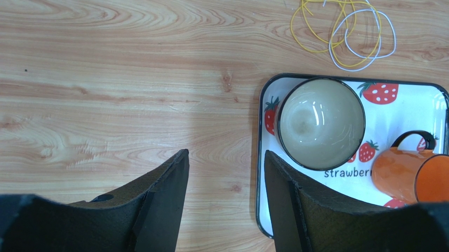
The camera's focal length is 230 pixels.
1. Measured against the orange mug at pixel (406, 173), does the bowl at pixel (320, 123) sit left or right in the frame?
Left.
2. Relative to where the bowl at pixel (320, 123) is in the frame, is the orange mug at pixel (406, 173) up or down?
Down.
